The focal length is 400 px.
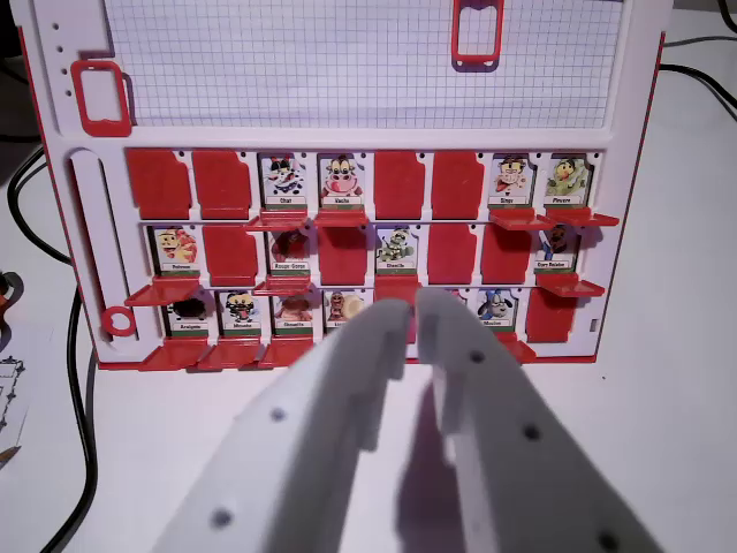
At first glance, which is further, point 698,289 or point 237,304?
point 698,289

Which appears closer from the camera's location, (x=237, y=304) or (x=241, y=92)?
(x=241, y=92)

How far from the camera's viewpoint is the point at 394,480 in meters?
0.224

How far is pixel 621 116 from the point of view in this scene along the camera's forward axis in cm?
20.5

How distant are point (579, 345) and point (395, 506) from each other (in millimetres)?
147

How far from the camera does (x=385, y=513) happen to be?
216 mm

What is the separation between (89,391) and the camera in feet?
0.804

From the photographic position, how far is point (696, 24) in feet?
1.447

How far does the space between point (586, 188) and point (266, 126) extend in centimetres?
17.9

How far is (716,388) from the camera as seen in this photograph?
10.11 inches

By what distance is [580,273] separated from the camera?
23.7 centimetres

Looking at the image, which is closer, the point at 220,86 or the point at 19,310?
the point at 220,86

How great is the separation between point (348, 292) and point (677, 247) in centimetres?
26.1

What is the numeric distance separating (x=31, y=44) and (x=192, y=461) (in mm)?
228

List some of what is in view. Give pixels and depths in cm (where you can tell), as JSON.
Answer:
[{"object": "red-and-white flap board", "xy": [69, 232], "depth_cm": 21.7}, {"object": "black cable", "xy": [81, 402]}, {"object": "white table", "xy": [668, 438], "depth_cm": 24.2}, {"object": "gridded white panel", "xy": [344, 62], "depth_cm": 19.6}]

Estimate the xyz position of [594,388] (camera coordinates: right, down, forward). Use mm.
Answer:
(144, 82, 257)

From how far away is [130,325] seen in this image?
237 mm

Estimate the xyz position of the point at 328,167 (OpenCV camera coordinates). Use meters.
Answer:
(-0.022, -0.051, 0.217)
